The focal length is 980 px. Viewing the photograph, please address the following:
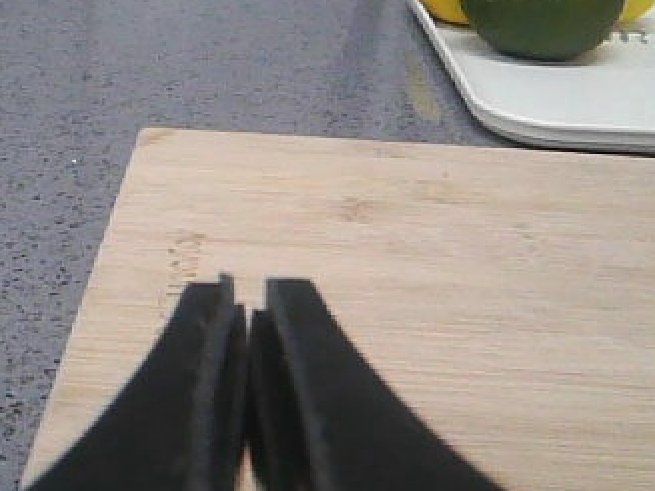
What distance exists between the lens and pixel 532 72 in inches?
20.91

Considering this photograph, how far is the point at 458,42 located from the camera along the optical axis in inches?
22.36

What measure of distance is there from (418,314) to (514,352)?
0.03 meters

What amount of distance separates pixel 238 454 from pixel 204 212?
21.7cm

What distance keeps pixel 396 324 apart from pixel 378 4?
41.7cm

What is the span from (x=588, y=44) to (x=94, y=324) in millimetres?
368

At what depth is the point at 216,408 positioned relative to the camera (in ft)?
0.31

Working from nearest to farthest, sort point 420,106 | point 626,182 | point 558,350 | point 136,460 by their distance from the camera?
point 136,460, point 558,350, point 626,182, point 420,106

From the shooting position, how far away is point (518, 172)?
0.37 m

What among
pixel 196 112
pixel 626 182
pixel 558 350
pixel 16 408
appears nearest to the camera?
pixel 16 408

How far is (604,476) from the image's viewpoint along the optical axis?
23.0cm

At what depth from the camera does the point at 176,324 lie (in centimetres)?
11.1

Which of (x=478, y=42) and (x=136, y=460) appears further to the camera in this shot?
(x=478, y=42)

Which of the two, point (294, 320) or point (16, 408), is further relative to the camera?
point (16, 408)

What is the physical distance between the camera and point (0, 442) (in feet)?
0.78

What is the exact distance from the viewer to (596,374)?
0.26 meters

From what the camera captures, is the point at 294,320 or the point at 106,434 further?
the point at 294,320

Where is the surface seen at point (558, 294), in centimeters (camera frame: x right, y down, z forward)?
(6.7, 1.4, 29.8)

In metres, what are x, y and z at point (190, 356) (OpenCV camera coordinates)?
(-0.014, 0.011, 0.102)

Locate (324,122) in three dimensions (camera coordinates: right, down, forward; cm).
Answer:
(-0.1, -5.6, 44.7)

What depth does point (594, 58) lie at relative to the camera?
22.17 inches

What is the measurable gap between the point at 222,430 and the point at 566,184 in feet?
0.96

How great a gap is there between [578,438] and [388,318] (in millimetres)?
59
